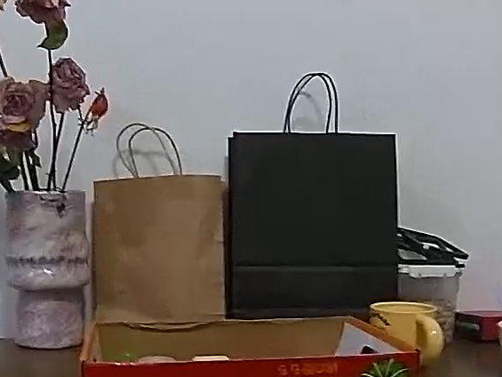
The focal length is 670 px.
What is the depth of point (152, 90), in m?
1.078
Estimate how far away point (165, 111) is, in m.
1.079
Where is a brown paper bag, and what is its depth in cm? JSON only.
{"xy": [155, 226], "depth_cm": 103.6}
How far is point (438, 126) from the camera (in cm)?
105.8
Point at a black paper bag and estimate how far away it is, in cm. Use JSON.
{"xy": [313, 206], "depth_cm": 97.1}
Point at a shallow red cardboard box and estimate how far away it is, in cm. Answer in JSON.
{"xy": [313, 371], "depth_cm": 61.1}
